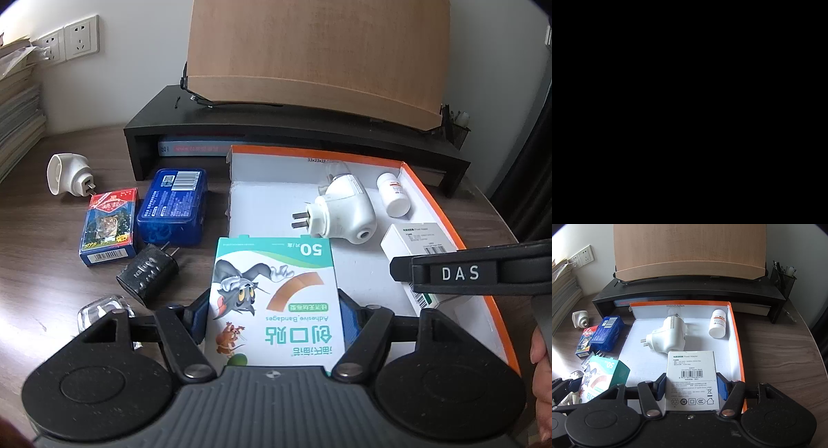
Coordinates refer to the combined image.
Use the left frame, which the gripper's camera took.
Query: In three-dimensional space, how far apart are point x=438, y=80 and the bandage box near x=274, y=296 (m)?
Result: About 0.415m, straight-line.
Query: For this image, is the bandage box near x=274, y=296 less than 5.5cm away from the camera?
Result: No
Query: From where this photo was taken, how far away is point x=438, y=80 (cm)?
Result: It's 29.3cm away.
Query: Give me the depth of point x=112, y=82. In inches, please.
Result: 14.2in, roughly.
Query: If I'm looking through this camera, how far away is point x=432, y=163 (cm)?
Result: It's about 33.3cm away.
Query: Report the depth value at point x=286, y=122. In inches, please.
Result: The depth is 10.9in.
